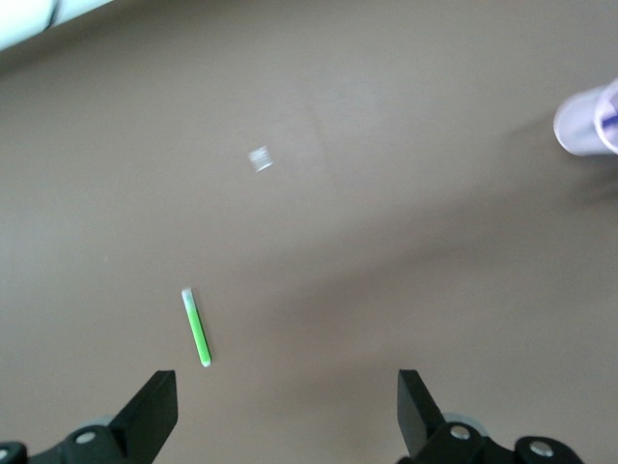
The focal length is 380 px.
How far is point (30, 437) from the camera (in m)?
0.684
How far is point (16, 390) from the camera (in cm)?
66.8
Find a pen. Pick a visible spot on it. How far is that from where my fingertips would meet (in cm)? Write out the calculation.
Where the fingertips would meet: pixel (288, 377), depth ≈ 16.4 cm
Pen: pixel (197, 328), depth ≈ 61.7 cm
Forward = object depth − fingertip depth = 61.7 − 16.4 = 45.3 cm
Right of the fingertips ≈ -17.9 cm
Down from the fingertips ≈ 9.0 cm
Straight-line distance = √(forward² + right² + down²) = √(45.3² + (-17.9)² + 9.0²) = 49.5 cm
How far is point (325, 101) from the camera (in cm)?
54.4
